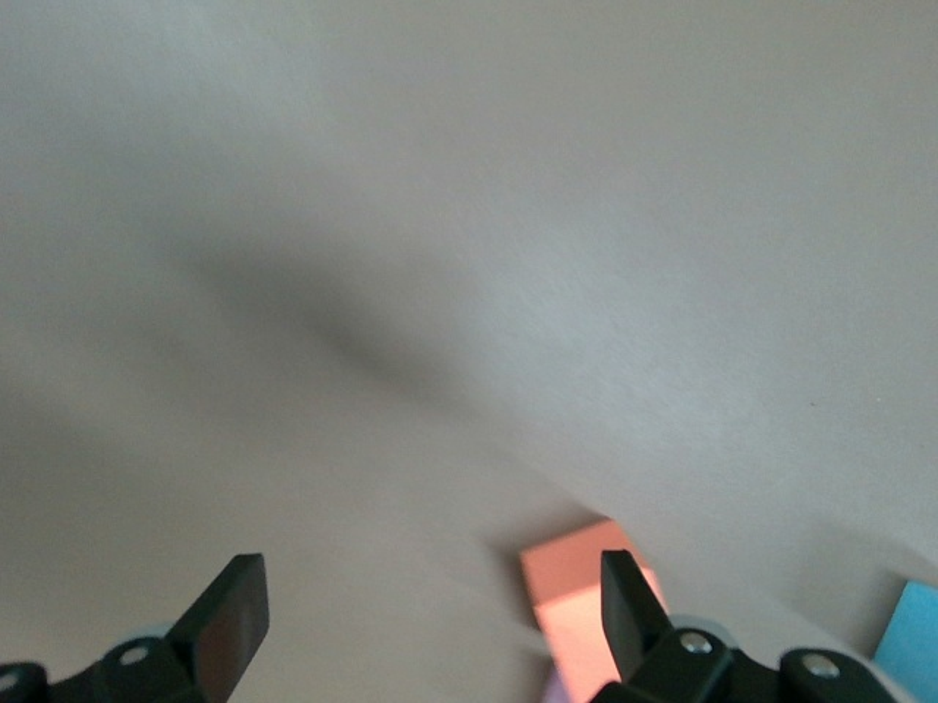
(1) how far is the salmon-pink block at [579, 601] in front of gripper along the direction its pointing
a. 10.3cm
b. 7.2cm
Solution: a. 10.3cm
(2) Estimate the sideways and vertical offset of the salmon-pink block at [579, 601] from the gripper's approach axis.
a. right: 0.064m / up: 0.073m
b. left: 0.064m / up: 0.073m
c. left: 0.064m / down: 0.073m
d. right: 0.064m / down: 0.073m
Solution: d. right: 0.064m / down: 0.073m
